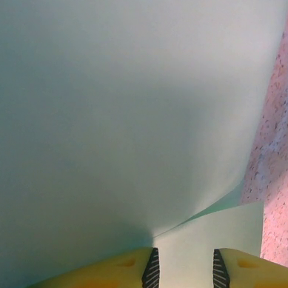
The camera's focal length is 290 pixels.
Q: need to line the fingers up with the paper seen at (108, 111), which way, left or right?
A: I'd say left.
